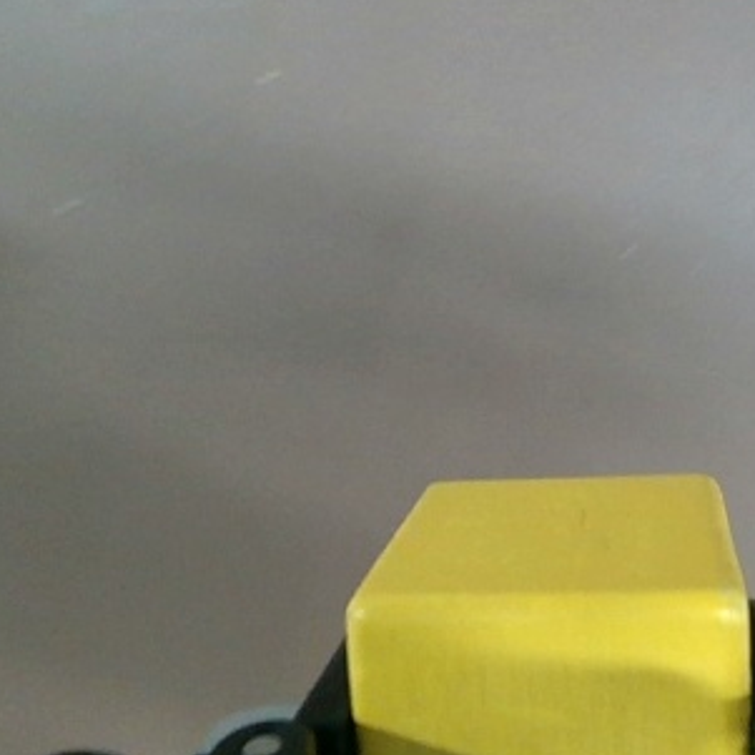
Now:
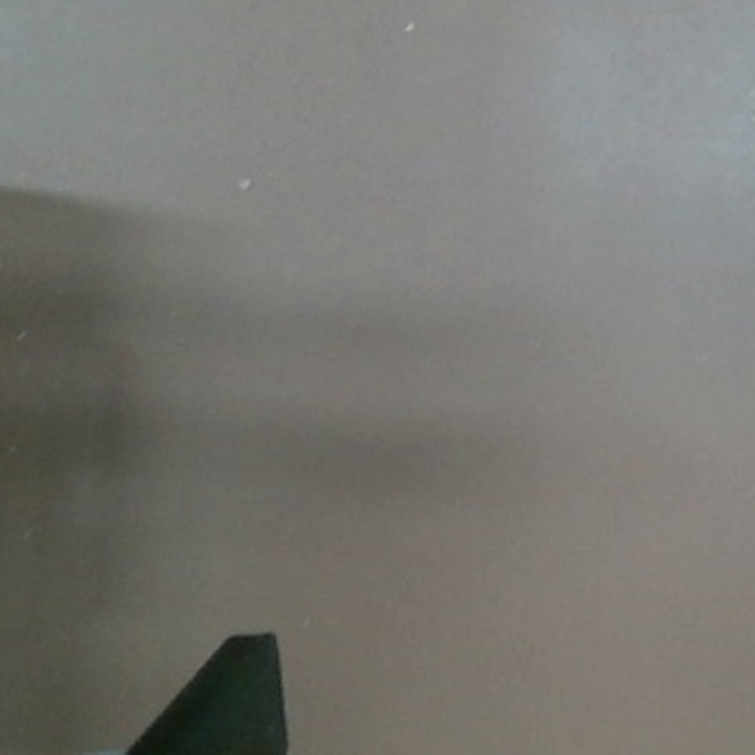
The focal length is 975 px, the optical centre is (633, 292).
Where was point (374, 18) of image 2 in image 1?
[225, 57]
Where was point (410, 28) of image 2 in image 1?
[260, 75]
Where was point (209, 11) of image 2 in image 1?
[55, 14]
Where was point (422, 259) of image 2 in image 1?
[225, 326]
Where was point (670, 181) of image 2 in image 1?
[508, 302]
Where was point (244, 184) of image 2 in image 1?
[56, 205]
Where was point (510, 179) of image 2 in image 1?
[334, 261]
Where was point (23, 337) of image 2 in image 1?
out of view
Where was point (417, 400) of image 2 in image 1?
[190, 475]
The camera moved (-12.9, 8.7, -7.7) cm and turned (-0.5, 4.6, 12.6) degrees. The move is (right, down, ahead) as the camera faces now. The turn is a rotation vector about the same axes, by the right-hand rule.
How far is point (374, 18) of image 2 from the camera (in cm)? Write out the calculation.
In image 1: (225, 57)
Lens distortion: small
Corrected for the turn = (225, 57) rotated by (0.5, -4.6, -12.6) degrees = (84, 146)
Shift in x = 84 − 374 = -290 px
Pixels from centre = 84 − 633 = -549 px
Depth = (focal length × move right − pixels from centre × move ahead) / shift = (975 × (-12.9) − (-549) × (-7.7)) / (-290) = (-12577.5 − 4227.3) / (-290) = -16804.8 / (-290) = 57.9 cm
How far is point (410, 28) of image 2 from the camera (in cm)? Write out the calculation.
In image 1: (260, 75)
Lens distortion: small
Corrected for the turn = (260, 75) rotated by (0.5, -4.6, -12.6) degrees = (126, 157)
Shift in x = 126 − 410 = -284 px
Pixels from centre = 126 − 633 = -507 px
Depth = (focal length × move right − pixels from centre × move ahead) / shift = (975 × (-12.9) − (-507) × (-7.7)) / (-284) = (-12577.5 − 3903.9) / (-284) = -16481.4 / (-284) = 58.0 cm
